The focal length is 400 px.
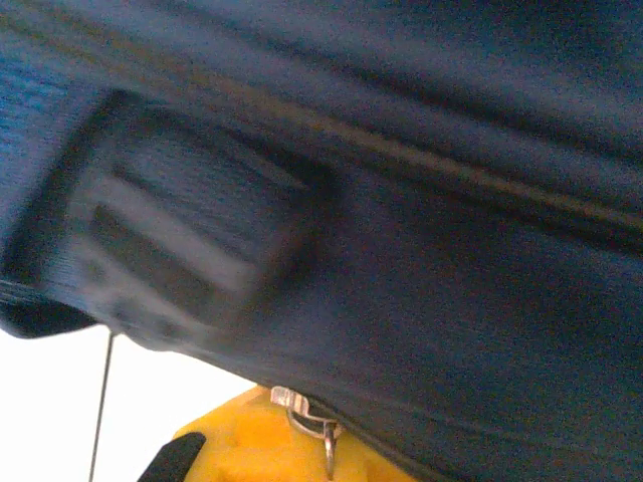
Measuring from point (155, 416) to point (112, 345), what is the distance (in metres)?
0.03

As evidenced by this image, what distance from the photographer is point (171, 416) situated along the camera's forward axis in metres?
0.12

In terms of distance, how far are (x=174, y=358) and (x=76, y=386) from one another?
0.110 feet

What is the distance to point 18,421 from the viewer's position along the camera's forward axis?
0.409 ft

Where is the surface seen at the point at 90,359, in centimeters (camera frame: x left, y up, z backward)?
(7.3, -3.7, -12.5)

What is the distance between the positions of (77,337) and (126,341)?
0.68 inches

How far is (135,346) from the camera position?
124mm

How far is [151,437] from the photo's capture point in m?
0.12

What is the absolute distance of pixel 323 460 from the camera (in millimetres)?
57

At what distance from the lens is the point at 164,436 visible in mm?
117

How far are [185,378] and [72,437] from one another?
40mm

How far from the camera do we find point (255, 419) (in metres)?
0.07

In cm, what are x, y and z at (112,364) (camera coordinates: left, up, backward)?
(6.6, -3.7, -12.4)

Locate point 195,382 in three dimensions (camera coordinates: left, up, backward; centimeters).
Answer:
(3.8, -4.1, -11.9)

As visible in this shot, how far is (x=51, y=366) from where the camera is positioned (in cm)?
12.7

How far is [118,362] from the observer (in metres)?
0.12
